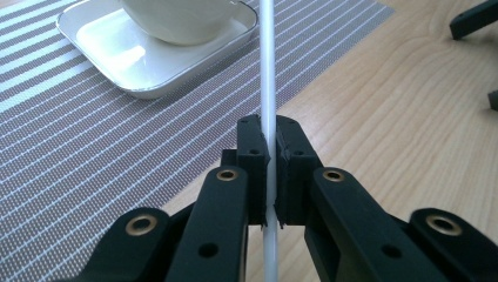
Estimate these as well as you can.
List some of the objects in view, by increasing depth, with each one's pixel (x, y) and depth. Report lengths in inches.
- black plastic part: [371, 244], 2.3 in
- black plastic part: [462, 252], 2.3 in
- black plastic part: [213, 244], 2.4 in
- black plastic part: [135, 248], 2.4 in
- black plastic part: [297, 160], 3.7 in
- gray striped placemat: [78, 153], 7.1 in
- black plastic part: [493, 96], 7.7 in
- white bowl: [181, 22], 8.0 in
- white rectangular tray: [141, 65], 8.9 in
- black plastic part: [485, 13], 9.5 in

